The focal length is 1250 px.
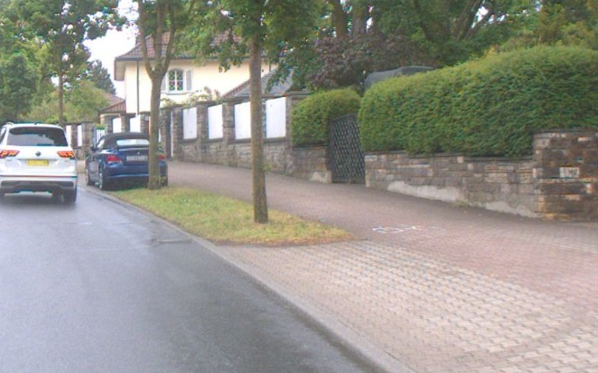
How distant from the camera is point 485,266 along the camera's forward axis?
1289cm

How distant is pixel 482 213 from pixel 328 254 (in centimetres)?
540

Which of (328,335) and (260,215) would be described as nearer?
(328,335)

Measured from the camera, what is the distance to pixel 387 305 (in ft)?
35.9

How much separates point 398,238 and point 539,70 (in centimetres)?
473

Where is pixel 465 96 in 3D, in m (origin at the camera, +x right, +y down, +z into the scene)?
(2.89, -1.51, 22.42)

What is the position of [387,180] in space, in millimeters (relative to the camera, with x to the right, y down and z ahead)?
(1874, -126, 27193)

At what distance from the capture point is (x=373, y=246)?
50.4ft

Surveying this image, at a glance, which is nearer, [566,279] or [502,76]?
[566,279]

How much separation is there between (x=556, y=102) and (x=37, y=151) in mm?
10931

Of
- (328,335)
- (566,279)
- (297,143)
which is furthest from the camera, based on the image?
(297,143)

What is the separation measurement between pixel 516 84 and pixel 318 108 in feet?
39.0

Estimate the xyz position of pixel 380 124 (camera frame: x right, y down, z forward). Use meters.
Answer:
(1.71, -1.26, 26.96)

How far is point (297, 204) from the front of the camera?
875 inches

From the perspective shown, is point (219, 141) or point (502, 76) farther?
point (219, 141)

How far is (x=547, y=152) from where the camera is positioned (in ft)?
64.6

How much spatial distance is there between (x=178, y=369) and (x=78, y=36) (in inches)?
1475

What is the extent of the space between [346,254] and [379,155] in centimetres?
1298

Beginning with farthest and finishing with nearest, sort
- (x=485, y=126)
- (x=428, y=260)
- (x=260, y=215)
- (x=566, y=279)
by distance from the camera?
(x=485, y=126), (x=260, y=215), (x=428, y=260), (x=566, y=279)

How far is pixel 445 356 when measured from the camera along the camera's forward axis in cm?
856

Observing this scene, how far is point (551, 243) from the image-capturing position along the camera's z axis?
14713 mm

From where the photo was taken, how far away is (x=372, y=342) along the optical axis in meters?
9.42

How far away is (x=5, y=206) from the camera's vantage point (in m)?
25.0
